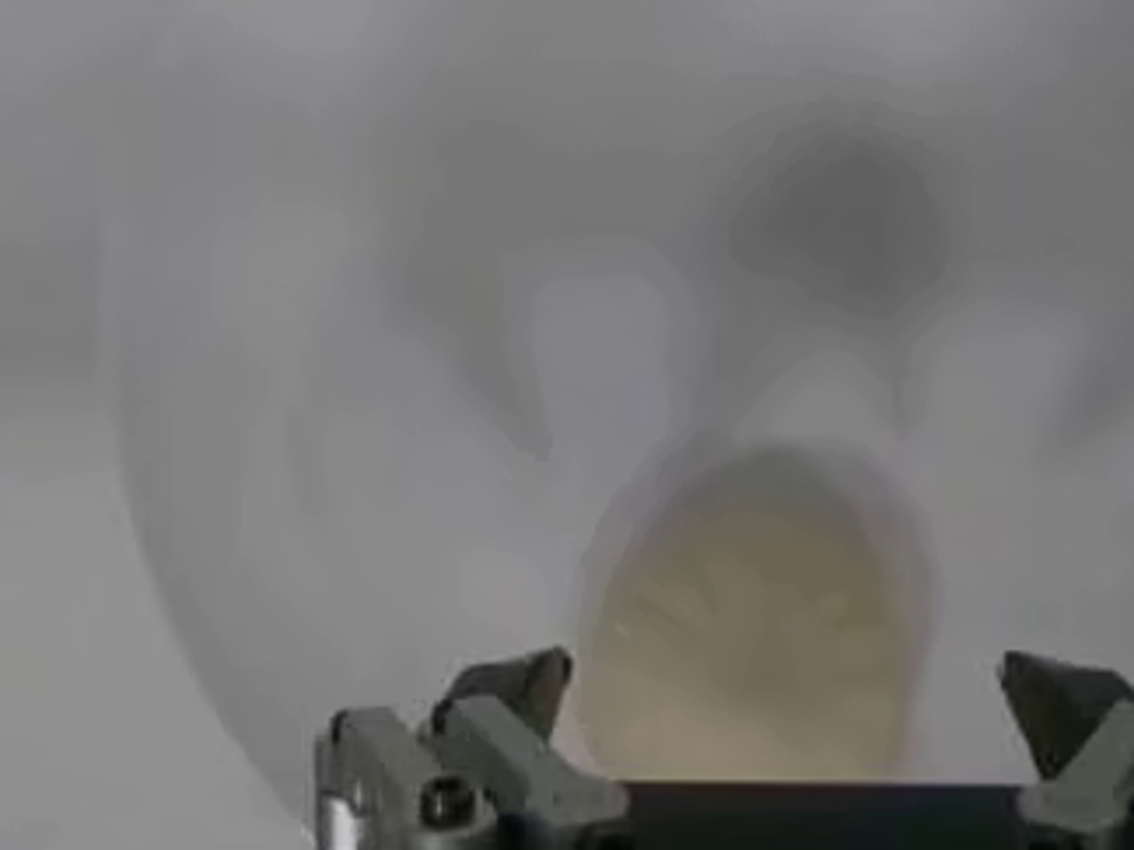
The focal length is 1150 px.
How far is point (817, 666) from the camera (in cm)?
28.7
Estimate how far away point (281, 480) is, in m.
0.270
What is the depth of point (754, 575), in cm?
28.6
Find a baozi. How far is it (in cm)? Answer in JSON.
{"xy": [754, 606], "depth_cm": 28.6}
